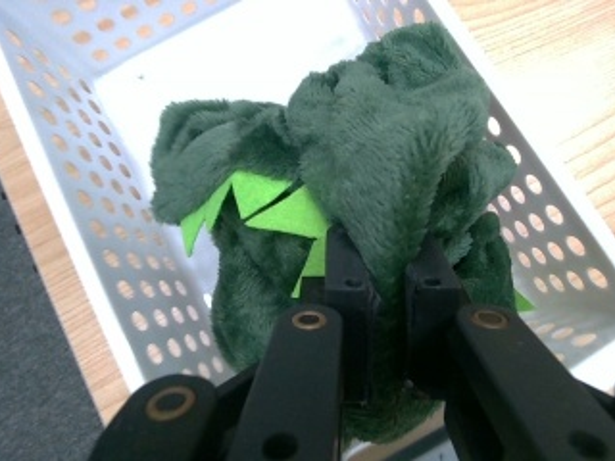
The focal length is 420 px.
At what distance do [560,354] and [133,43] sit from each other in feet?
0.857

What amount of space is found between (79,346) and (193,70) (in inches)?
6.56

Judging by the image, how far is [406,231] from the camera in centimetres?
8.8

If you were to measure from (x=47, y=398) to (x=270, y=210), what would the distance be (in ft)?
3.086

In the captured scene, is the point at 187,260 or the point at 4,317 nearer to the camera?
the point at 187,260

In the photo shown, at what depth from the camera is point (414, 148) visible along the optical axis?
0.087 m

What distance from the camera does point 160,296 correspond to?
0.192 m

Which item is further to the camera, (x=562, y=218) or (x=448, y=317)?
(x=562, y=218)

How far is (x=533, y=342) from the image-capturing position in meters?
0.064

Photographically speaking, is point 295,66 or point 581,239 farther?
point 295,66

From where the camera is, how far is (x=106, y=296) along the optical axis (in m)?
0.157

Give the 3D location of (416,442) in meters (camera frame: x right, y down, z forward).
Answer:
(0.054, 0.105, 0.203)

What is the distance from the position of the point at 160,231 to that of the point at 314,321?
0.567 ft

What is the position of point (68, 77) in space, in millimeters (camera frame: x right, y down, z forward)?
(-124, -79, 223)

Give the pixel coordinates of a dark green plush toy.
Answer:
(377,135)

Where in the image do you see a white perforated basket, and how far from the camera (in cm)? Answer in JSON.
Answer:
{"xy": [70, 145], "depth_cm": 18.9}

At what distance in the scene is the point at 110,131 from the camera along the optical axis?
0.780 ft

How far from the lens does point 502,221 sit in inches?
7.69

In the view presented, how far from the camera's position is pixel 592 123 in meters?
0.217
